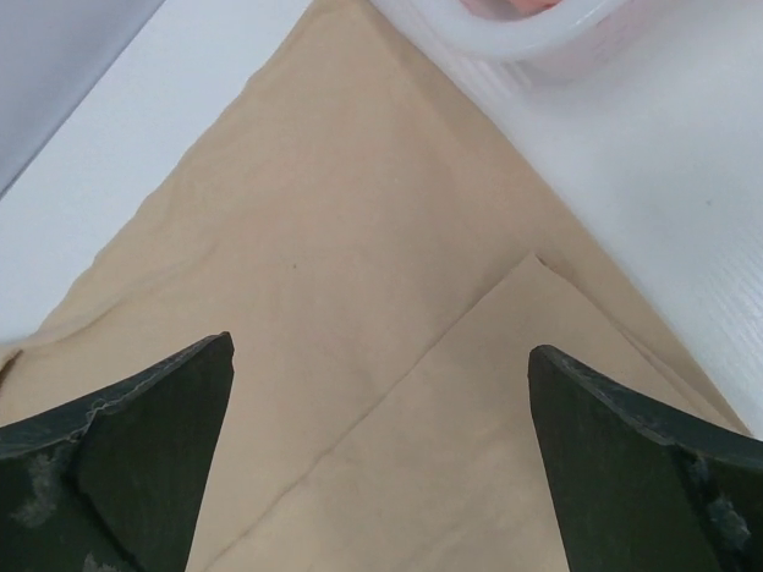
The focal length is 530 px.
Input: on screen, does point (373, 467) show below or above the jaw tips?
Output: Point (373, 467) appears below the jaw tips in the photo.
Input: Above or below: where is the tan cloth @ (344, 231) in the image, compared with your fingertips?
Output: The tan cloth @ (344, 231) appears above the fingertips in the image.
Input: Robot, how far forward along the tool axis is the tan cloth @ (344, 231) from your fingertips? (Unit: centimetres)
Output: About 15.7cm along the axis.
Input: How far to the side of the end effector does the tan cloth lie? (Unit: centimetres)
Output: 2.5cm left or so.
